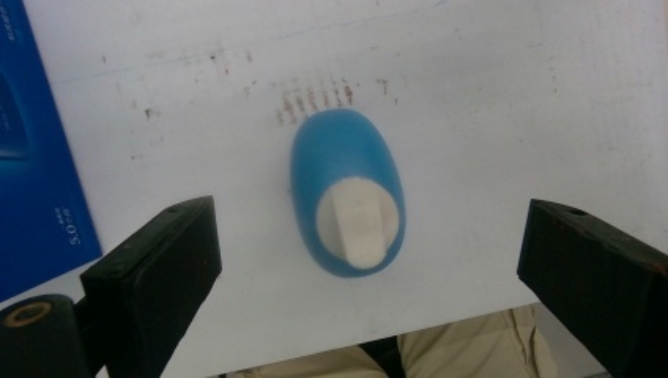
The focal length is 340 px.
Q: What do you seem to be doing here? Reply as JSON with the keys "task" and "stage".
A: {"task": "picking up an object", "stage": "approaching with the gripper open"}
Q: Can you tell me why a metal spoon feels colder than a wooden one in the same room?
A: Metal conducts heat away from your hand faster than wood does.
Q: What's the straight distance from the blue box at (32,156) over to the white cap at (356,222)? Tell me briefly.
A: Estimated: 27.9 centimetres.
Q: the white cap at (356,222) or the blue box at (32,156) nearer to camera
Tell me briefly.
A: The white cap is closest.
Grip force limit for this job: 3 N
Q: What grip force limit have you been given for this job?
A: 3 N
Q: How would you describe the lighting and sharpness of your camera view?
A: Dim and slightly soft
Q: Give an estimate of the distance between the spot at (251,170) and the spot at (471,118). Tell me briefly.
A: It's about 21.3 centimetres.
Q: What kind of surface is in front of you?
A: A white surface with smudges
